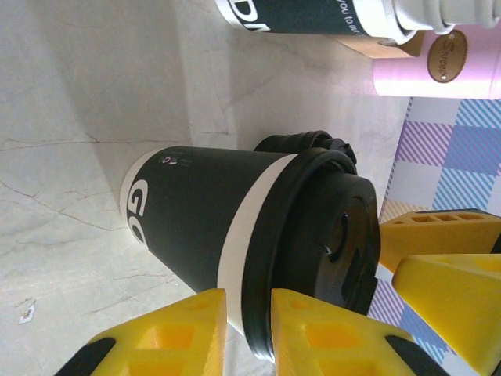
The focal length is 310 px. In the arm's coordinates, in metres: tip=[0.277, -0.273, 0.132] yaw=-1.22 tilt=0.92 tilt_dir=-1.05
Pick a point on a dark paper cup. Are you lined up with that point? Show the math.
Dark paper cup: pixel (196, 211)
Going straight down, the gripper lands at: (242, 302)
Gap right in the image ≈ 0.015 m (measured in the arm's xy plane; from this camera angle, the point appears left of the landing spot)
Gap up in the image ≈ 0.016 m
Image right, in the arm's axes = (cos(yaw), sin(yaw)) = (cos(-1.22), sin(-1.22)) = (0.344, -0.939)
Image up, in the arm's axes = (-sin(yaw), cos(yaw)) = (0.939, 0.344)
Move = gap right × image right + gap up × image up = 0.015 × (0.344, -0.939) + 0.016 × (0.939, 0.344) = (0.020, -0.009) m
Goal = tip + move = (0.277, -0.273) + (0.020, -0.009) = (0.297, -0.282) m
Distance to move = √(0.020² + (-0.009)²) = 0.022 m
Lined up (within 0.02 m)? 0.022 ≥ 0.02, so no
